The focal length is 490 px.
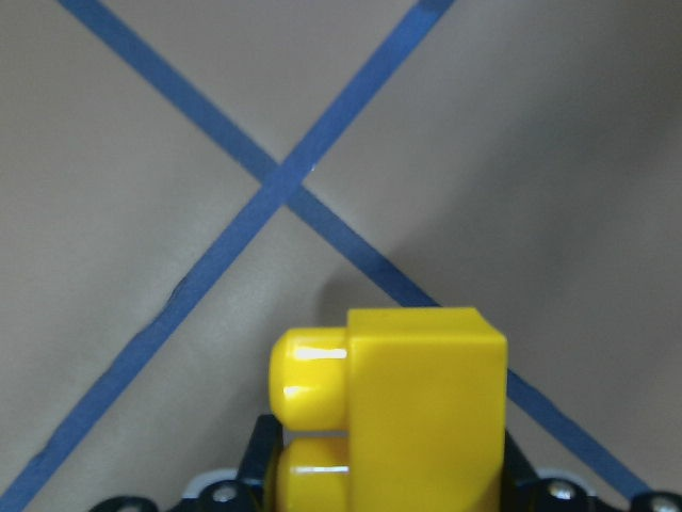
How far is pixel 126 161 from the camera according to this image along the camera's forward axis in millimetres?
188

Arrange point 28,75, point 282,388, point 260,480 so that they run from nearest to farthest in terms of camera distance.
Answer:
point 260,480 < point 282,388 < point 28,75

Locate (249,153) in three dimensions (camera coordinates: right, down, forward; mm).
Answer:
(-36, -40, 191)

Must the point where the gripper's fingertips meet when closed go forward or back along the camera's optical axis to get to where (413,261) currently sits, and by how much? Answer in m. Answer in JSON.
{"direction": "forward", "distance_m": 0.035}

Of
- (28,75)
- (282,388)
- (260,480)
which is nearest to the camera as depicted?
(260,480)

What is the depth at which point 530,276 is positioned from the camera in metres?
0.198

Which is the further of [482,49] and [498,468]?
[482,49]

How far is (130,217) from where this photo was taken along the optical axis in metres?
0.189

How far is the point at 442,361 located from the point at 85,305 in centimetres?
14.0

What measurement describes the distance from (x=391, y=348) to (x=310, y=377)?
0.083 ft

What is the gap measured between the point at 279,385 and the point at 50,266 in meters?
0.112

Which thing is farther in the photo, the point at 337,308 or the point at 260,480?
the point at 337,308

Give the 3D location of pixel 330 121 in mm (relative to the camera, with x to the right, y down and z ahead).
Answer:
(-5, -53, 191)

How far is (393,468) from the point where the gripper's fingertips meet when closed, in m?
0.032

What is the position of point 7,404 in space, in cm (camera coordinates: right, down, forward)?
(-13.0, 5.7, 19.0)

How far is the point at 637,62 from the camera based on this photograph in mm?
194

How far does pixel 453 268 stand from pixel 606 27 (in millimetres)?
112

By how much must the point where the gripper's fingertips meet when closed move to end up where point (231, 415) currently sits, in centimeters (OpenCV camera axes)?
(-5.7, 0.5, 3.5)

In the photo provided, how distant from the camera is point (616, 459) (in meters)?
0.204

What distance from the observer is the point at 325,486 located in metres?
0.133

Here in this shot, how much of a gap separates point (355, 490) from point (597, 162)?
0.154 metres

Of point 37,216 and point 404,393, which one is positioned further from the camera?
point 37,216

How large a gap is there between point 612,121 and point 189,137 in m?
0.166

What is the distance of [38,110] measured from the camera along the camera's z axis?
0.185 meters

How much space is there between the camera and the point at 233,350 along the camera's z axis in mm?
194

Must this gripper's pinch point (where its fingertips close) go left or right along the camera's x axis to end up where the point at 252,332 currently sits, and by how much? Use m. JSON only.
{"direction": "left", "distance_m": 0.049}

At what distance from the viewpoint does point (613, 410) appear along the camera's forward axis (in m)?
0.203
